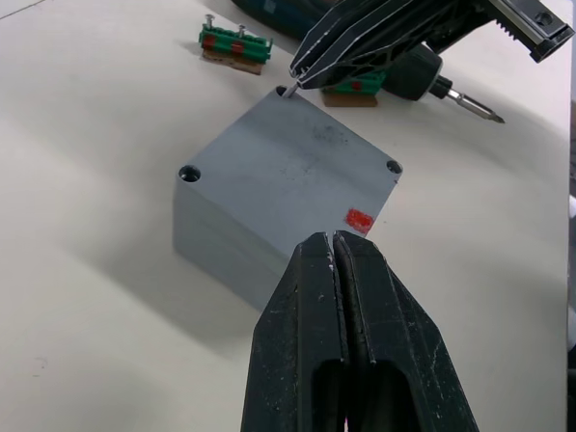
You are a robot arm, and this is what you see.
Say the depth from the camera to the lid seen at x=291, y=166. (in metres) 0.158
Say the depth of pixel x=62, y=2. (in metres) 0.242
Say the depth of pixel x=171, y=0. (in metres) 0.275
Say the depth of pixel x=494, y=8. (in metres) 0.153
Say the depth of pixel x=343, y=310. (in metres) 0.070
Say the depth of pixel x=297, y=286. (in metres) 0.069
